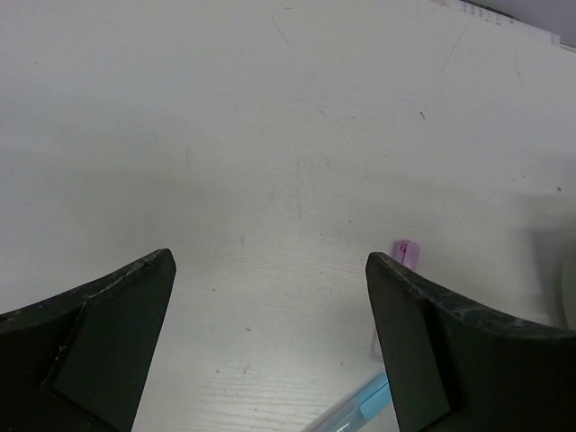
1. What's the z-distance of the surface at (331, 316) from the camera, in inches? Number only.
13.3
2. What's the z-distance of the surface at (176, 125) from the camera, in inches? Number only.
13.3
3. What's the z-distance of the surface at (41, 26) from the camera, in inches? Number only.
12.9
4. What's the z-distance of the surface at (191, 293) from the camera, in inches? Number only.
12.3
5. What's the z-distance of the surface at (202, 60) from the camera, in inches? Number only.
14.1
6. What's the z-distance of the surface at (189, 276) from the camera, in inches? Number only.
12.4
